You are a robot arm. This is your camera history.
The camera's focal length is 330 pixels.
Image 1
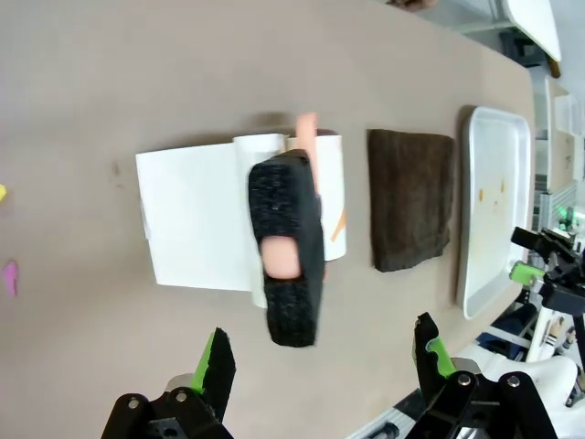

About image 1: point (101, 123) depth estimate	20.9 cm
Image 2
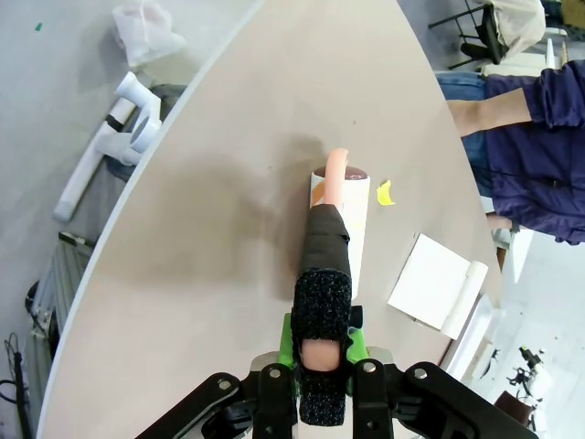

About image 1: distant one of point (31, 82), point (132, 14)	point (132, 14)
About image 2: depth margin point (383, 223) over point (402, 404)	25.5 cm
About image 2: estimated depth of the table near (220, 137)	21.0 cm
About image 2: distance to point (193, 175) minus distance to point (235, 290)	-4.5 cm
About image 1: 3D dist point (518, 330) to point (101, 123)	261.2 cm
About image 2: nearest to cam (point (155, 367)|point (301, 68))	point (155, 367)
